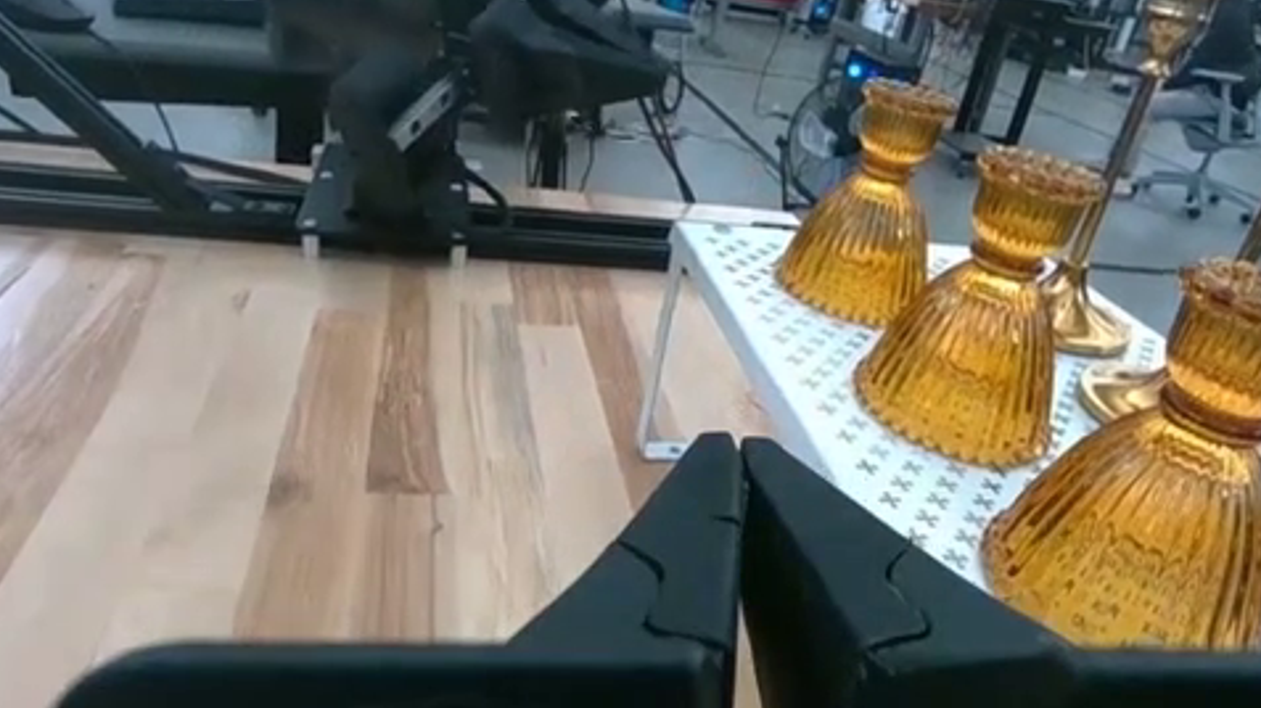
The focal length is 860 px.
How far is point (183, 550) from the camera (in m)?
0.36
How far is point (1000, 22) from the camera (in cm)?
415.8
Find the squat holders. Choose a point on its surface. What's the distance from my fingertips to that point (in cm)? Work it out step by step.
Where the fingertips would meet: pixel (740, 468), depth ≈ 10.9 cm
Squat holders: pixel (971, 334), depth ≈ 27.4 cm
Forward = object depth - fingertip depth = 27.4 - 10.9 = 16.5 cm
Right of the fingertips ≈ 9.0 cm
Down from the fingertips ≈ -1.5 cm
Total distance = √(forward² + right² + down²) = √(16.5² + 9.0² + (-1.5)²) = 18.9 cm
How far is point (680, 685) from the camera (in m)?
0.03
